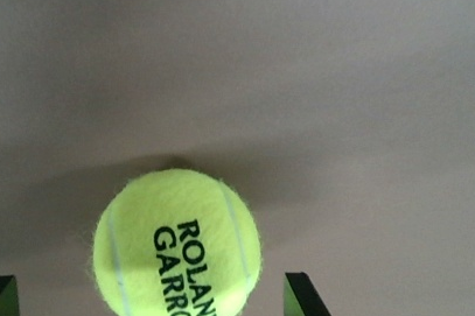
What is the two-direction offset between the gripper axis and the tennis ball?
Answer: The sideways and vertical offset from the gripper's axis to the tennis ball is 0.9 cm right and 1.3 cm up.
